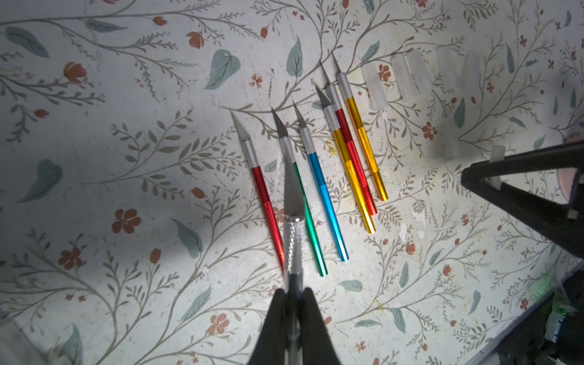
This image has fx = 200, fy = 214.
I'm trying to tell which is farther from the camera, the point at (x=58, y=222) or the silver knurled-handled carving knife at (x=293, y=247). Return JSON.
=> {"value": "point at (x=58, y=222)"}
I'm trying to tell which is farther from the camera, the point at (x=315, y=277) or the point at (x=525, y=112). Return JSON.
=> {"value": "point at (x=525, y=112)"}
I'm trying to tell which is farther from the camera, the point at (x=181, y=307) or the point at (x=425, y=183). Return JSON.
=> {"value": "point at (x=425, y=183)"}
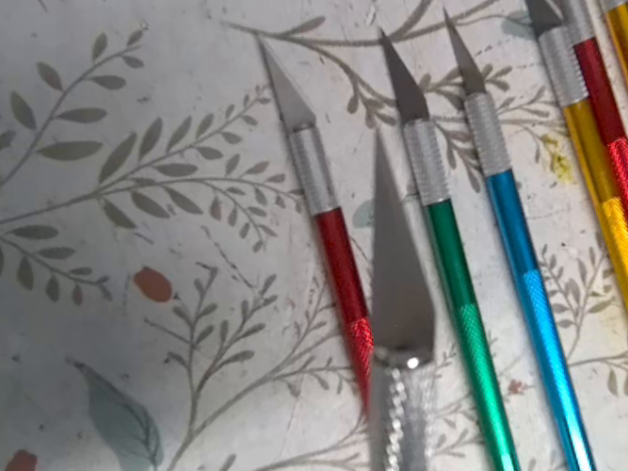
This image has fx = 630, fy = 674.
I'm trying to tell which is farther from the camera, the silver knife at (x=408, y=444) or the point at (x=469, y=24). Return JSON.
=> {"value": "point at (x=469, y=24)"}
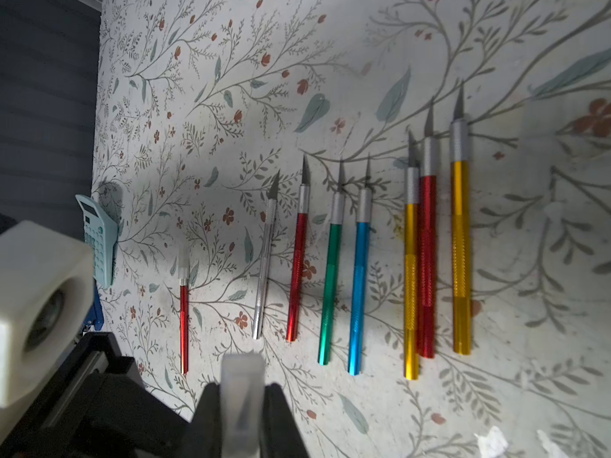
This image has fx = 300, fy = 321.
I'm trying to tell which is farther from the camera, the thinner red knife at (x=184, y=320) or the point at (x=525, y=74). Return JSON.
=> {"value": "thinner red knife at (x=184, y=320)"}
